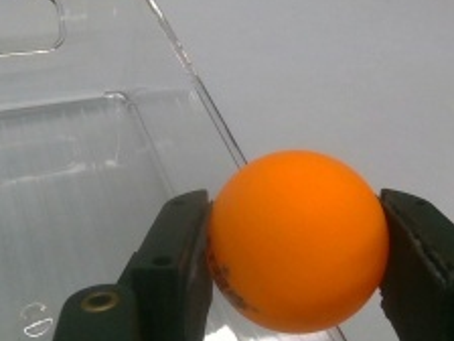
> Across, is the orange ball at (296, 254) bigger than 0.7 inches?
yes
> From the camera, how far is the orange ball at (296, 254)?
2.8 inches
